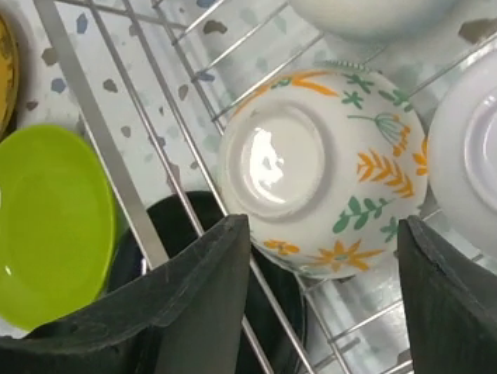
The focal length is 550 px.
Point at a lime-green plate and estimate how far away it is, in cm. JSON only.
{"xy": [41, 217], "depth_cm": 42.0}
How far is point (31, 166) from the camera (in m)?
0.42
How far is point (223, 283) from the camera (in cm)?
11.5
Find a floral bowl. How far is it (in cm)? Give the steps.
Position in the image: (322, 160)
Edges: (322, 68), (322, 277)
Size in pixels = 277 − 68 = 209 px
Real size ≈ 10.3 cm
Distance from the camera = focal length × real size ÷ size in pixels = 550 × 10.3 ÷ 209 = 27.1 cm
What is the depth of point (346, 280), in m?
0.33
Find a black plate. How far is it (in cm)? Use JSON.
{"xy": [169, 217], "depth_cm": 36.0}
